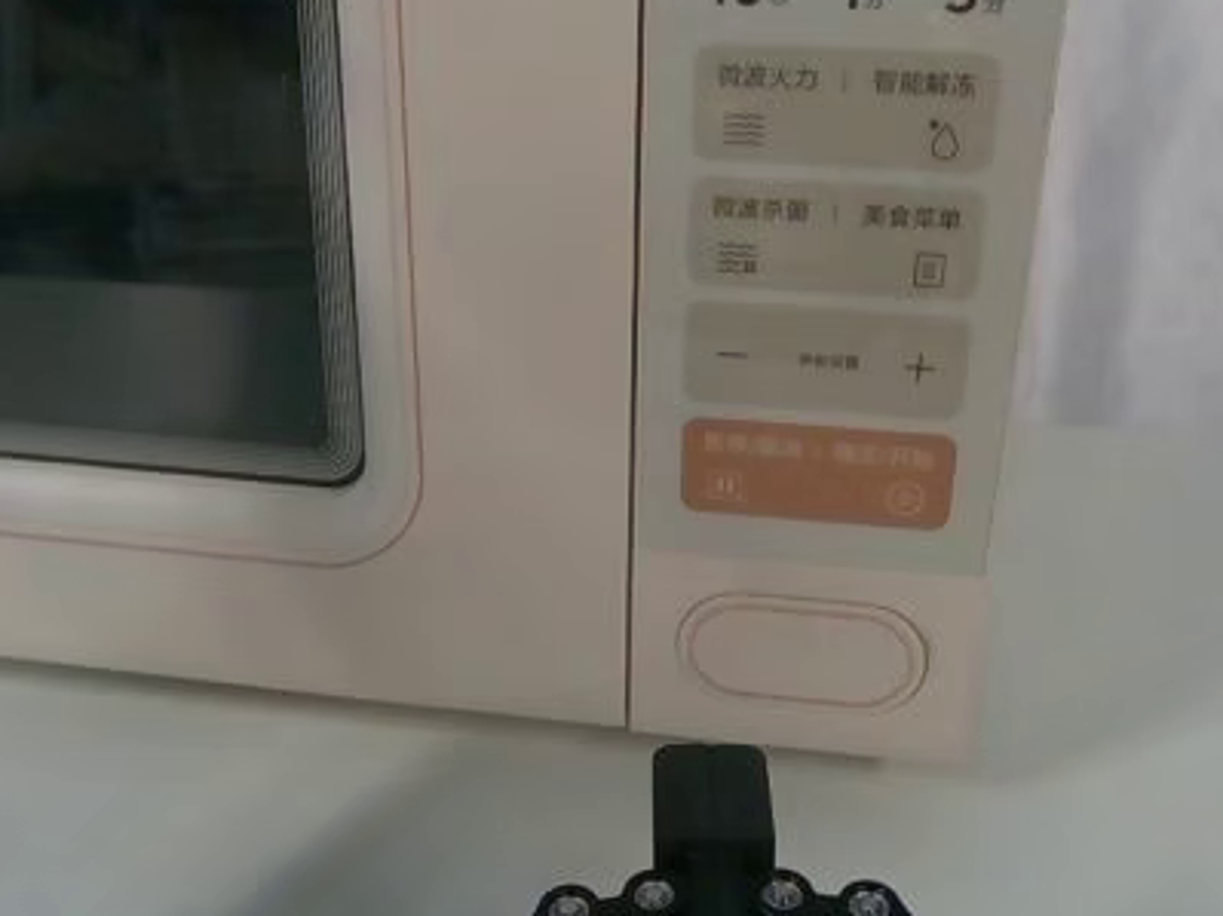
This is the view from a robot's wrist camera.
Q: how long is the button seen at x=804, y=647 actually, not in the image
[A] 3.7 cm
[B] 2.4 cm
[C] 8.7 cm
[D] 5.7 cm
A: D
